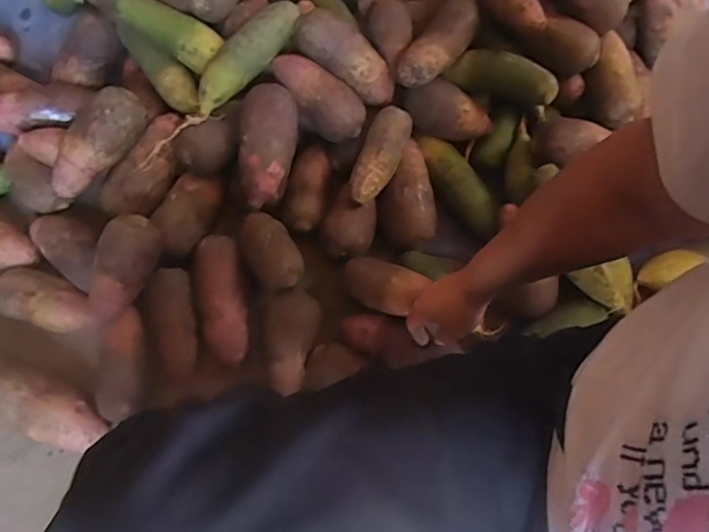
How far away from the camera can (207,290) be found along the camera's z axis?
68.9 centimetres

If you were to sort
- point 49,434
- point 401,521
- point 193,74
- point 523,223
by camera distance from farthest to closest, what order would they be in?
point 193,74 > point 49,434 > point 523,223 > point 401,521

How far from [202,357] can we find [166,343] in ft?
0.178

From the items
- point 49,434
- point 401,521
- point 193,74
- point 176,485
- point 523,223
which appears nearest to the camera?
point 176,485

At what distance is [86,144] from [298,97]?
0.941 feet

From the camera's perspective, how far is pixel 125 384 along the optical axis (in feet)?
2.227

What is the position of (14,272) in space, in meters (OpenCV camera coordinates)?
(-0.469, 0.008, 0.720)

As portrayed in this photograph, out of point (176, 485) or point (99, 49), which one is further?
point (99, 49)

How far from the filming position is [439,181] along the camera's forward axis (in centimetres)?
79.3

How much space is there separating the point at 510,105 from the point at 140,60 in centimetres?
55.2

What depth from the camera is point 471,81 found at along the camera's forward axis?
0.740 metres

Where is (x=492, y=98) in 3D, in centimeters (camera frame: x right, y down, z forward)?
(20.3, -24.7, 76.8)

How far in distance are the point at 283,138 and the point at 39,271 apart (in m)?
0.392

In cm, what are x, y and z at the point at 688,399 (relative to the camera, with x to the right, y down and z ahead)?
(13.4, 5.4, 21.0)

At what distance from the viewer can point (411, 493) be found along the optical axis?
292 mm

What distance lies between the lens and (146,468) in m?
0.250

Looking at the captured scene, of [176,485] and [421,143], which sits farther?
[421,143]

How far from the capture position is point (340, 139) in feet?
2.418

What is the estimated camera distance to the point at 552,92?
70.6 centimetres

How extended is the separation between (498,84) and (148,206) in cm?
52.0

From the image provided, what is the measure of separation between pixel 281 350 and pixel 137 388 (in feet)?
0.642

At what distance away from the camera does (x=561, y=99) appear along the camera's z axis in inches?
31.20

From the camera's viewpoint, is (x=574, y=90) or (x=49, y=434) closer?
(x=49, y=434)
